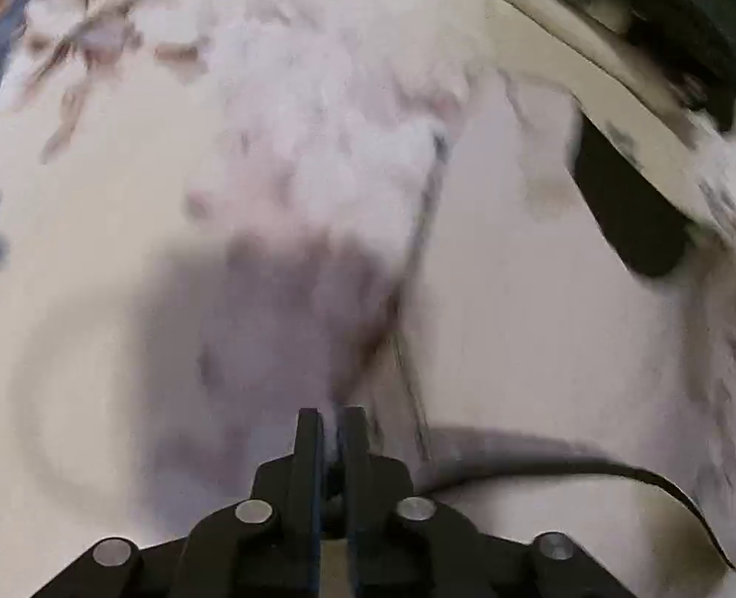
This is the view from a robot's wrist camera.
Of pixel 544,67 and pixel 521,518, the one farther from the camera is pixel 544,67.
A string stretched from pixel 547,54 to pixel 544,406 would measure 27.4 centimeters.
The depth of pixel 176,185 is 19.3 centimeters.
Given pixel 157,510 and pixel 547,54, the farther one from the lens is pixel 547,54.
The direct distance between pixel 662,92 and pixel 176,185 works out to 41.8 centimeters.
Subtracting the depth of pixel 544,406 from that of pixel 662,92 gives 9.6 centimeters.
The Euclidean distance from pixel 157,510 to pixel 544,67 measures 38.3 centimeters.
